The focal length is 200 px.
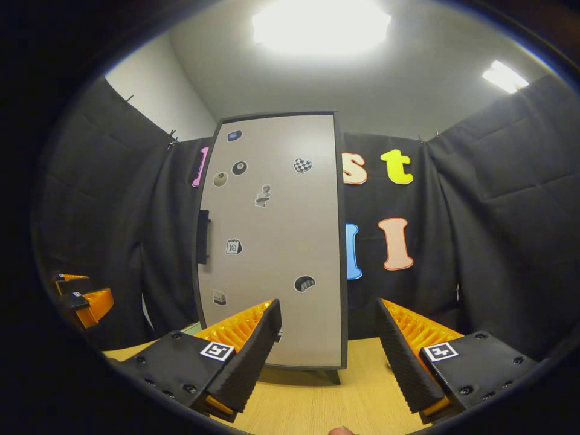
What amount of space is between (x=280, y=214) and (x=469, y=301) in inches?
36.30

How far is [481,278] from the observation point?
47.7 cm

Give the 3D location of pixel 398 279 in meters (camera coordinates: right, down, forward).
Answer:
(0.549, 0.370, 0.838)

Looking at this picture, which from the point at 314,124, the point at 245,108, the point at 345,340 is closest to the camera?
the point at 345,340

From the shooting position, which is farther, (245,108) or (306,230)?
(245,108)

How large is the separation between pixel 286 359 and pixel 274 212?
427 millimetres

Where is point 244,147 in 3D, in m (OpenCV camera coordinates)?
(-0.135, -0.224, 0.509)

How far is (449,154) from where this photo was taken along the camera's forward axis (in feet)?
2.387

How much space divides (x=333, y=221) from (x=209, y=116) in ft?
9.558

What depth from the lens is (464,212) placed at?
63.4cm

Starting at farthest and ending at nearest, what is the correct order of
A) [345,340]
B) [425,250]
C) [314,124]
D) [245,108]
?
[245,108]
[425,250]
[314,124]
[345,340]

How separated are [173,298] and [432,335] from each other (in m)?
1.182

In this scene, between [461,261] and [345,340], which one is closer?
[345,340]

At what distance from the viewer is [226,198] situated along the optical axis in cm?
48.1

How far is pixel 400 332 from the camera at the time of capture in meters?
0.080

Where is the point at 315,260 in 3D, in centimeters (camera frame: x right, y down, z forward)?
(5.3, 10.7, 41.0)

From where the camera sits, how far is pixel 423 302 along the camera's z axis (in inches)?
29.47

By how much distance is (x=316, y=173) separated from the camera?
0.452 meters

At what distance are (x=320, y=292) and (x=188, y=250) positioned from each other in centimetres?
82.5

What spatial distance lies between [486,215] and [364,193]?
640 mm

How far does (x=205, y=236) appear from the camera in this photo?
0.442m

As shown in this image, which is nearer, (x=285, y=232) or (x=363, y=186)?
(x=285, y=232)

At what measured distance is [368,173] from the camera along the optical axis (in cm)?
96.4
